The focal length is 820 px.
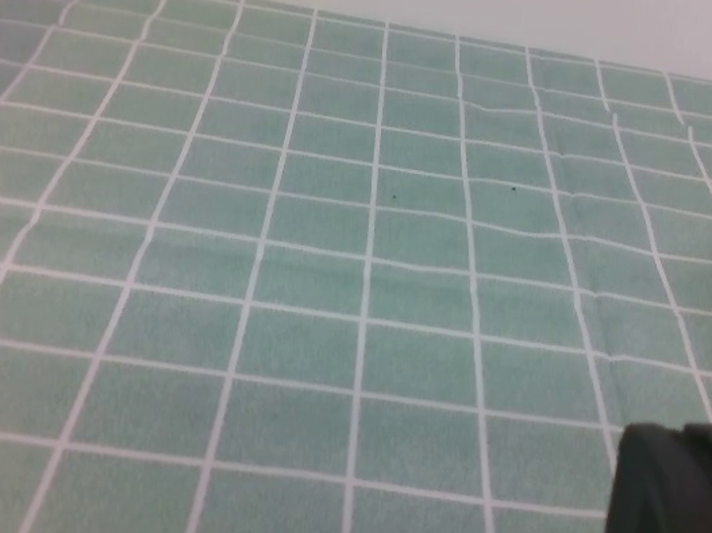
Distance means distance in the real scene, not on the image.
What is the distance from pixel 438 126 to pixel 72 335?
28.1 cm

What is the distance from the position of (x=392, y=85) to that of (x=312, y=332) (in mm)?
260

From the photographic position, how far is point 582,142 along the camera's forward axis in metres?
0.541

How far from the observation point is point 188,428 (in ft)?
1.073

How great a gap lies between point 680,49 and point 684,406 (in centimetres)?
37.2

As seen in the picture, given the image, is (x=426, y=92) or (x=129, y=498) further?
(x=426, y=92)

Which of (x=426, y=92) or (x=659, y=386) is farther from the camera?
(x=426, y=92)

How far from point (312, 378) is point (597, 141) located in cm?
29.3

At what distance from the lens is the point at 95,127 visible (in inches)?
19.41

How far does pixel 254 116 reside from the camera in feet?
1.719

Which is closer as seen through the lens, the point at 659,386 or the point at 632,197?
the point at 659,386

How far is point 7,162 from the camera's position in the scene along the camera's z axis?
0.455 metres

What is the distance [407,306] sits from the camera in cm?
39.7

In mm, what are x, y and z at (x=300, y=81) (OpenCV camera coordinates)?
(-38, -127, 568)

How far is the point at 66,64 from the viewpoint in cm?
54.8

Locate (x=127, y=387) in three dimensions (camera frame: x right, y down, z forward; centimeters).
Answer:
(-9.5, 5.1, 34.1)

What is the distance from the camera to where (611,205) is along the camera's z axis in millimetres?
485

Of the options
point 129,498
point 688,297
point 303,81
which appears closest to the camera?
point 129,498

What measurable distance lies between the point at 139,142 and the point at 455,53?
10.38 inches

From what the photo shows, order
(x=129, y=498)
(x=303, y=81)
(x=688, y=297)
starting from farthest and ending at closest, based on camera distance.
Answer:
(x=303, y=81) > (x=688, y=297) > (x=129, y=498)

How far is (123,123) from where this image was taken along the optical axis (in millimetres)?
500

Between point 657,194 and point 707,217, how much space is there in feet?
0.104

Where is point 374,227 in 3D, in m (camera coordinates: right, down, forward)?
(0.010, -0.021, 0.445)
